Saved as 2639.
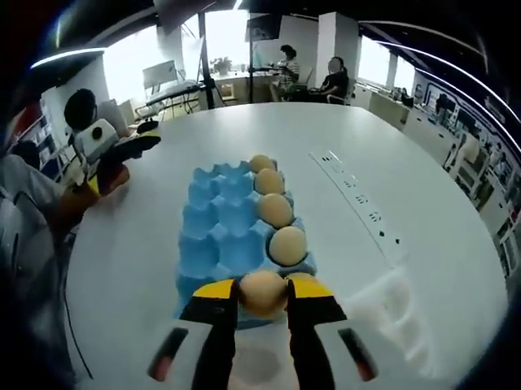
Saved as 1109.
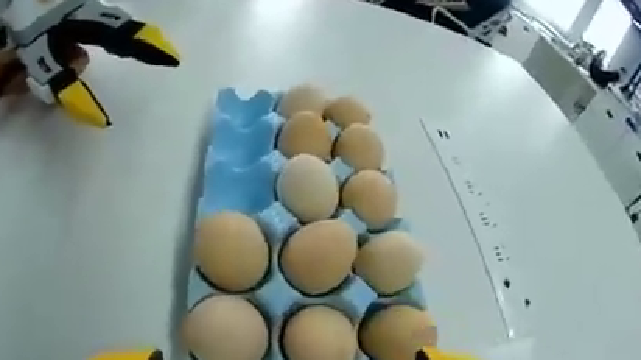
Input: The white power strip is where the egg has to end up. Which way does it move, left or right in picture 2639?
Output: Right.
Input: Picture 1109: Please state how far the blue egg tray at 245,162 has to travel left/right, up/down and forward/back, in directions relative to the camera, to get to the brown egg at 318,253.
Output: Right 0.049 meters, down 0.058 meters and back 0.056 meters.
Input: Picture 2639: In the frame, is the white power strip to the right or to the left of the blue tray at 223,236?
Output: Right.
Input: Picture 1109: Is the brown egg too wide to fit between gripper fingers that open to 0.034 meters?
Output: Yes.
